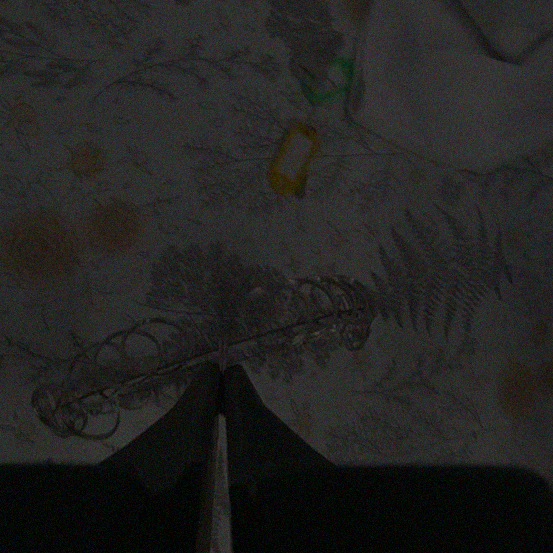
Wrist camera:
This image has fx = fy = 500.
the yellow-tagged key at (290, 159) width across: 2.4 cm
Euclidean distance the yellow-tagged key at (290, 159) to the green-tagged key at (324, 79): 6.7 cm
